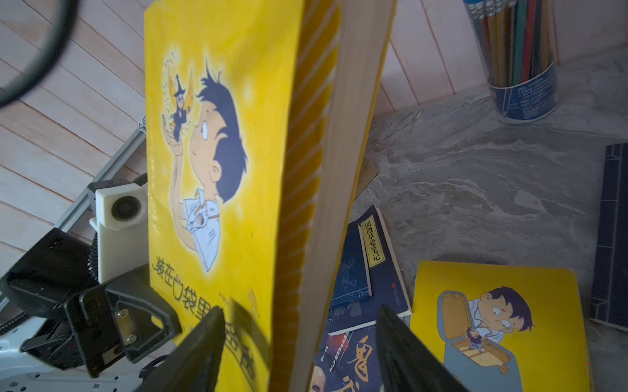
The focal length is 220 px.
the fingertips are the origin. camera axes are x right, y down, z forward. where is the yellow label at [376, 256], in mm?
(124, 48, 272)
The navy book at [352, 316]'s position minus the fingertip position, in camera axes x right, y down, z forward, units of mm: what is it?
(76, 126, 242)
